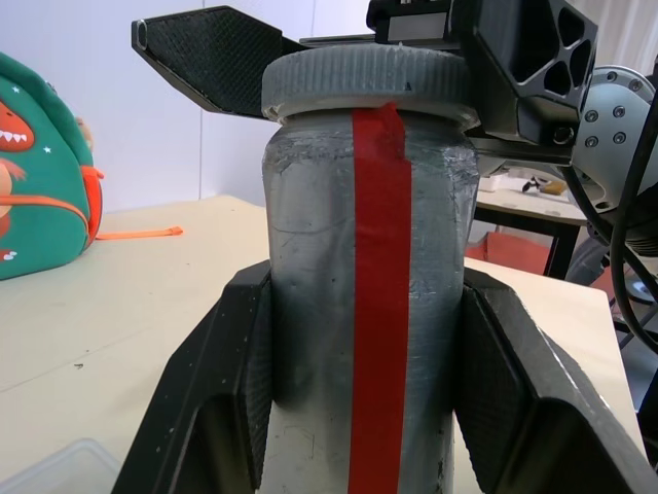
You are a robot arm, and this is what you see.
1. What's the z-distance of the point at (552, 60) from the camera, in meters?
0.075 m
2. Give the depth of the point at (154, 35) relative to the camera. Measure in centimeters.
8.0 cm
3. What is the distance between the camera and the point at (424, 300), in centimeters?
7.2 cm
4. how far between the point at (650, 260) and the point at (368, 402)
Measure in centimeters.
23.0 cm
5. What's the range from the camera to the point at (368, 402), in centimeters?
7.3 cm
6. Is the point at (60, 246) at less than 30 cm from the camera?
no
